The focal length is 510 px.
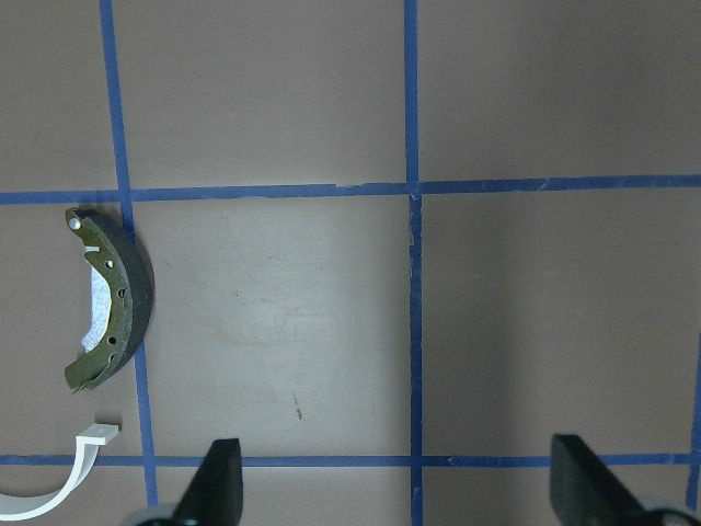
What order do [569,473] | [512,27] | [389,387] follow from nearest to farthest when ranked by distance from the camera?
[569,473] < [512,27] < [389,387]

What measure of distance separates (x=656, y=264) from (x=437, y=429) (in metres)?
0.228

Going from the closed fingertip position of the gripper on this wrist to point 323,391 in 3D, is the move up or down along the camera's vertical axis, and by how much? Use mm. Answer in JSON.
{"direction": "down", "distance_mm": 53}

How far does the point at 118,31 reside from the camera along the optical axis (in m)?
0.403

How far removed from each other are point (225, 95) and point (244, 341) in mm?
205

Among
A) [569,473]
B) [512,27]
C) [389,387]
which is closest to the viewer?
[569,473]

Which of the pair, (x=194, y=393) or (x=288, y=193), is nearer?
(x=288, y=193)

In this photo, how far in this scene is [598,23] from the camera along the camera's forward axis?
15.22 inches

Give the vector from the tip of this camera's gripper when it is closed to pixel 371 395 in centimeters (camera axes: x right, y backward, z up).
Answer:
(0.4, -28.3, -5.6)

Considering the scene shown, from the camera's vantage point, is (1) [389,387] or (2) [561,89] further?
(1) [389,387]

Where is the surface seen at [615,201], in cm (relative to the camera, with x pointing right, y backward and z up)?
(21.0, -40.7, 5.1)

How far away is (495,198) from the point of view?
1.350 ft

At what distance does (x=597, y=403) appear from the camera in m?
0.435

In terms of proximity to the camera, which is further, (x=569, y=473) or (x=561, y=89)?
(x=561, y=89)

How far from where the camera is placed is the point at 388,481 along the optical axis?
1.493ft

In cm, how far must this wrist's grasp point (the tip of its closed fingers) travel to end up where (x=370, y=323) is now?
27.3

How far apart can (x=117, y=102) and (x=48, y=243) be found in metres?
0.135

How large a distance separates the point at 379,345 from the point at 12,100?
0.366m

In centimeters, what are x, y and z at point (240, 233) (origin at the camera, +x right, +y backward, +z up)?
(-9.5, -42.5, 2.6)

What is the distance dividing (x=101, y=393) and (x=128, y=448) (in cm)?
5.6

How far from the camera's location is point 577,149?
40.2 centimetres

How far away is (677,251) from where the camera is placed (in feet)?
1.350

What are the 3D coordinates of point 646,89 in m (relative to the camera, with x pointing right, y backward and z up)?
(0.227, -0.393, 0.136)

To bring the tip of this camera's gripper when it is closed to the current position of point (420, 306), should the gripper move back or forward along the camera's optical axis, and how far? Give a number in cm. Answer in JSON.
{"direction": "forward", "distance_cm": 26.8}

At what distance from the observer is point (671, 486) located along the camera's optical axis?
1.456 ft

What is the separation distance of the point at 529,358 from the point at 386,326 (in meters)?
0.125

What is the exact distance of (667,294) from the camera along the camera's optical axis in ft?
1.370
